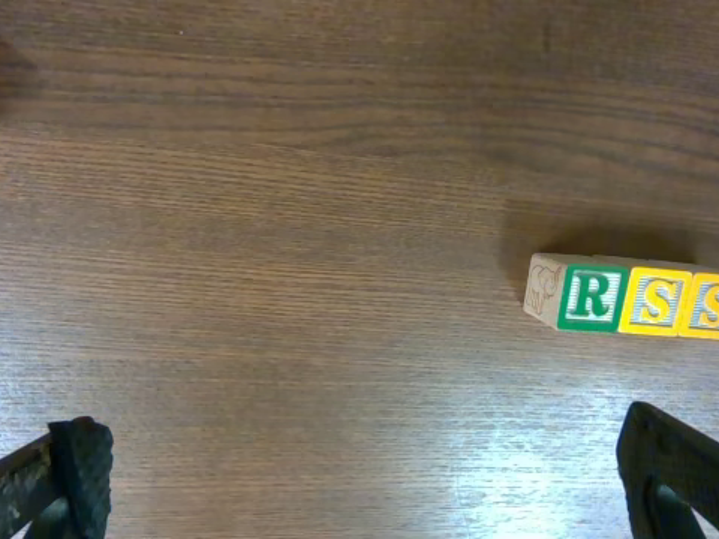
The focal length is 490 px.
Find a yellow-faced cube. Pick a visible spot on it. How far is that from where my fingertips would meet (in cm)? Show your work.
Where the fingertips would meet: at (345, 442), depth ≈ 9.5 cm
Yellow-faced cube: at (653, 312), depth ≈ 21.5 cm
Ahead = object depth − fingertip depth = 21.5 − 9.5 = 12.0 cm
Right of the fingertips ≈ 13.6 cm
Down from the fingertips ≈ -1.5 cm
Distance = √(ahead² + right² + down²) = √(12.0² + 13.6² + (-1.5)²) = 18.2 cm
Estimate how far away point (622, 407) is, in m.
0.260
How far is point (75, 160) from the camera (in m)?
0.202
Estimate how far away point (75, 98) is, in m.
0.197
